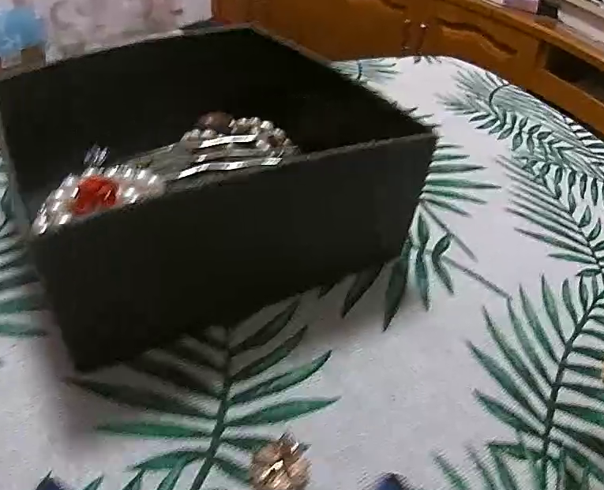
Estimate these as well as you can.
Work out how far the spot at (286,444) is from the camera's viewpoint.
~4.9 in
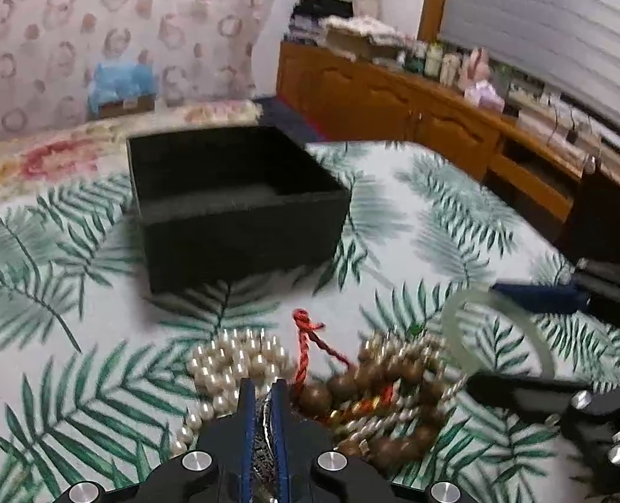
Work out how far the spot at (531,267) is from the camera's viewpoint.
~12.6 in
